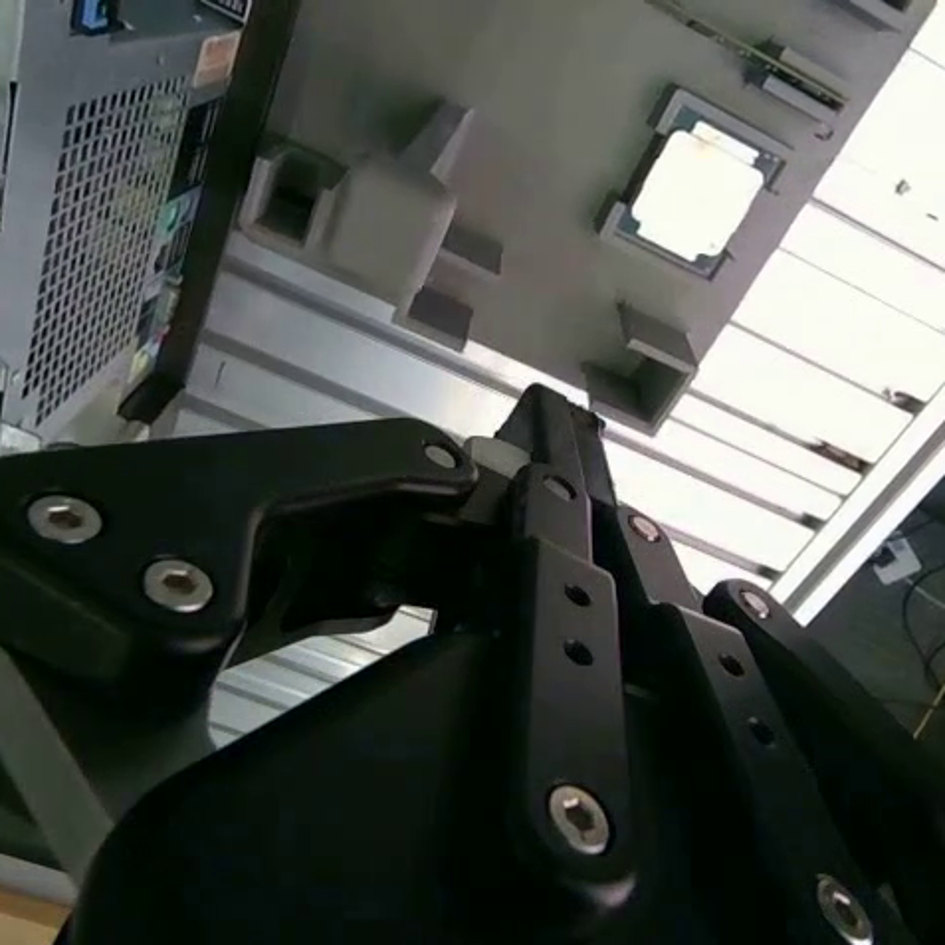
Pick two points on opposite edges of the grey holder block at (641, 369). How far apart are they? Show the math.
True span ≈ 4.8 cm
Opposite edges: (615, 419), (665, 324)
Span in pixels = √((665 − 615)² + (419 − 324)²) = 107 px
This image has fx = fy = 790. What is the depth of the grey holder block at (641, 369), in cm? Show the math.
Distance = focal length × true span / span in pixels = 790 × 4.8 / 107 = 35.4 cm
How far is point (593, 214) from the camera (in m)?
0.334
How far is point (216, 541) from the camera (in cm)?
7.8
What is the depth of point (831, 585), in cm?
44.1
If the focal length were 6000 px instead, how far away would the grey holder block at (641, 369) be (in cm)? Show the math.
Distance = focal length × true span / span in pixels = 6000 × 4.8 / 107 = 269.2 cm
